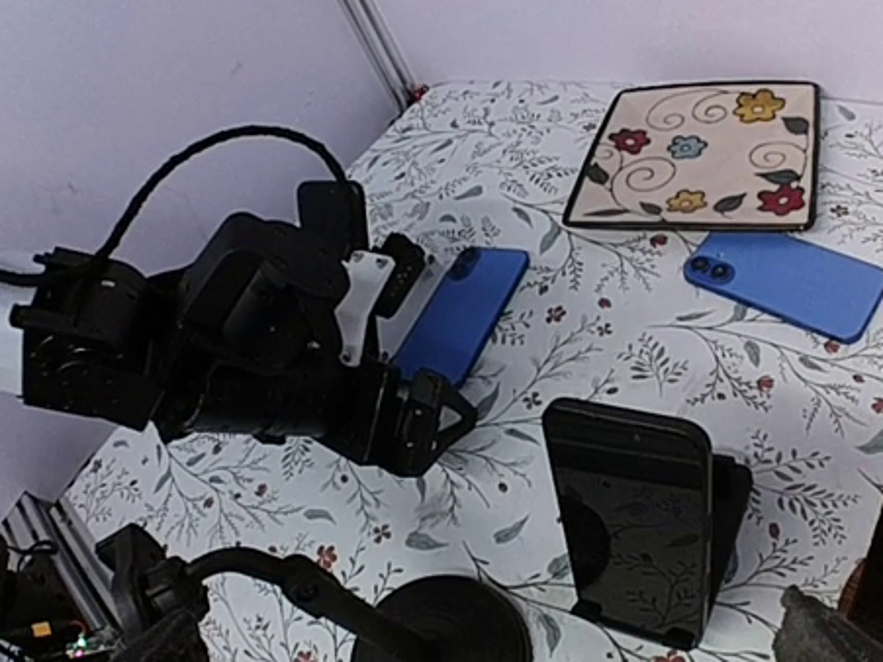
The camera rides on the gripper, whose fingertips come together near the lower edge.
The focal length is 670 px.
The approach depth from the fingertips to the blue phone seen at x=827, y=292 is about 12.7 in.
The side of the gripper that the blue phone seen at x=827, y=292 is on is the right.
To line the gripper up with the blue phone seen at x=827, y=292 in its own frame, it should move 9.3 in to the right and 3.2 in down.
